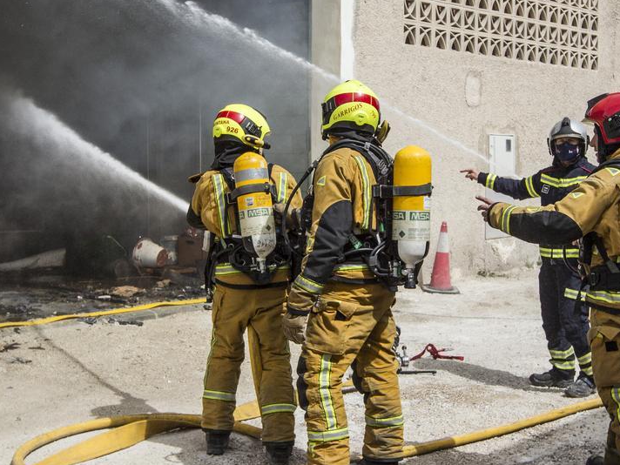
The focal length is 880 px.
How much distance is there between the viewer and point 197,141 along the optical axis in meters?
13.1

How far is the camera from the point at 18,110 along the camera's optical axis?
12.1m

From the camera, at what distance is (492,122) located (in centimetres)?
1095

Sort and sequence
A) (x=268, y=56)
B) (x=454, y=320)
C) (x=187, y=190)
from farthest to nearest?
(x=187, y=190), (x=268, y=56), (x=454, y=320)

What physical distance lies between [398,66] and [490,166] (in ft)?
6.68

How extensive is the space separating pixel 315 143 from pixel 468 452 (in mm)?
5199

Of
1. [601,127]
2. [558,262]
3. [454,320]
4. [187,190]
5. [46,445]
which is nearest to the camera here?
[601,127]

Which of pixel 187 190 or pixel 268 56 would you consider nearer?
pixel 268 56

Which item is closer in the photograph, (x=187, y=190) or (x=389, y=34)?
(x=389, y=34)

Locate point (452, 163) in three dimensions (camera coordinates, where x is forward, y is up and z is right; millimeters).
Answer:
(10458, 823, 1694)

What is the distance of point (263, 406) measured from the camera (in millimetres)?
4508

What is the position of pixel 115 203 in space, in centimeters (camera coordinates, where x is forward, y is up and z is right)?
(1253, 41, -275)

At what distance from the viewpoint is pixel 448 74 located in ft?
33.6

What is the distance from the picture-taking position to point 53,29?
12266 millimetres

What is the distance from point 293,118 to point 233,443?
17.9 feet

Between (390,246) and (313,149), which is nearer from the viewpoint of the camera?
(390,246)

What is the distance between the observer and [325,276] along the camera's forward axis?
3837 mm

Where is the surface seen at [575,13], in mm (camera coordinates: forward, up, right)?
(11973, 2989, 3619)

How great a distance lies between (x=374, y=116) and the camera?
4179 millimetres

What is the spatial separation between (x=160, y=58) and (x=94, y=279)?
11.6ft

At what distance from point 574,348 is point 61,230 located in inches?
314

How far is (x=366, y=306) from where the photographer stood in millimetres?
3982

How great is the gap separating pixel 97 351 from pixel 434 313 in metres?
3.48
